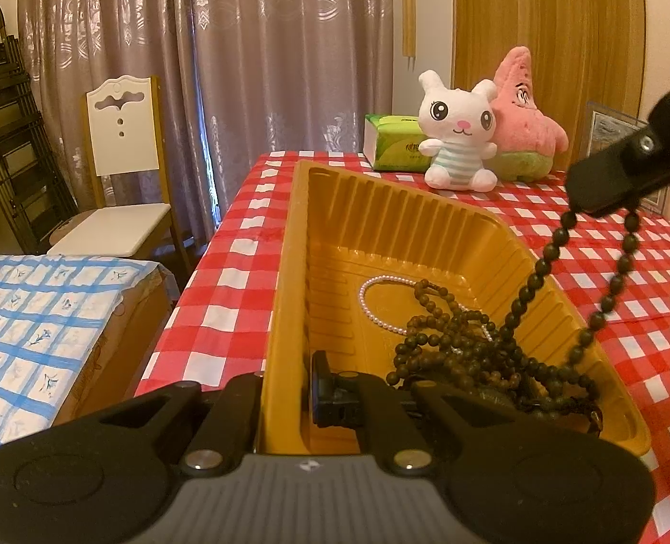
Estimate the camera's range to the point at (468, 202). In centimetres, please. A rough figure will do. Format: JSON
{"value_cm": 50}
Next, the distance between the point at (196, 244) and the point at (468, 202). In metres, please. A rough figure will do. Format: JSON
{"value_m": 1.49}
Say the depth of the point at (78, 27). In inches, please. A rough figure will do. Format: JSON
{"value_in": 42}
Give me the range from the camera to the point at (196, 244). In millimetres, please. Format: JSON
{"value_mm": 1696}
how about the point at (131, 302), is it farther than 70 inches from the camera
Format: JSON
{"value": false}
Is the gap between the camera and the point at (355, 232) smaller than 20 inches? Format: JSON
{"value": true}
